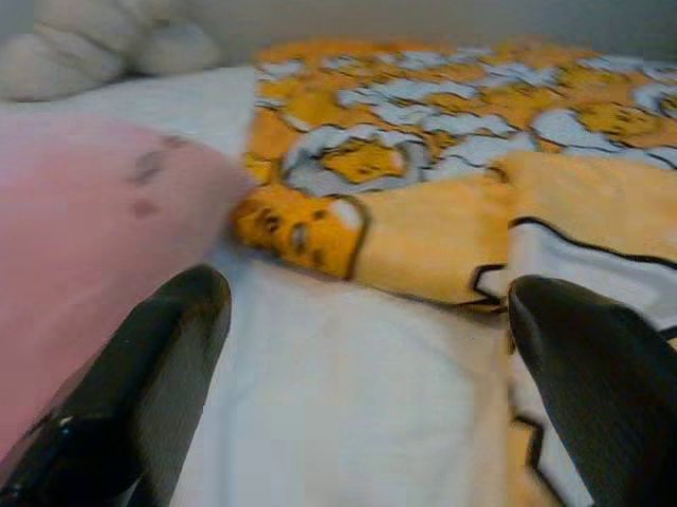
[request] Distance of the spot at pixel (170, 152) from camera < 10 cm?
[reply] Nope
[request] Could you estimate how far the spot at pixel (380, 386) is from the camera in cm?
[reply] 23.8
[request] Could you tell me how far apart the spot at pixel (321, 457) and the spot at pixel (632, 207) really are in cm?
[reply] 23.4
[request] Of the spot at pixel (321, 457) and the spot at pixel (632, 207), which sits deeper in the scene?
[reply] spot at pixel (632, 207)
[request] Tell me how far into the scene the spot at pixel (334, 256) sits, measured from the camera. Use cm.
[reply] 31.1
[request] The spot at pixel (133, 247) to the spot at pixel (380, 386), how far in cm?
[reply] 15.0
